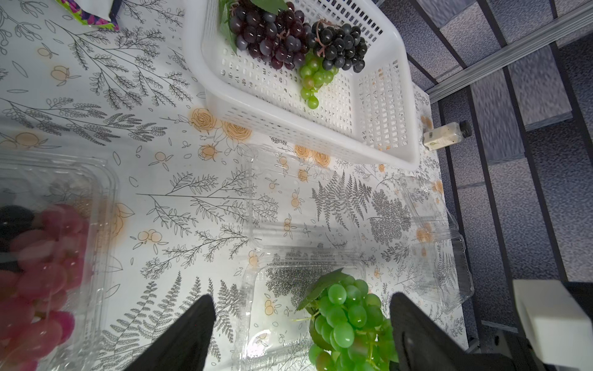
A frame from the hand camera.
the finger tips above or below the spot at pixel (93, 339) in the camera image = above
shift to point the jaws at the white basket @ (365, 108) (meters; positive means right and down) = (+0.132, -0.026)
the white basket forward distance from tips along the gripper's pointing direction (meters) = 0.371
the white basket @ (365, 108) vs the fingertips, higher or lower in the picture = higher
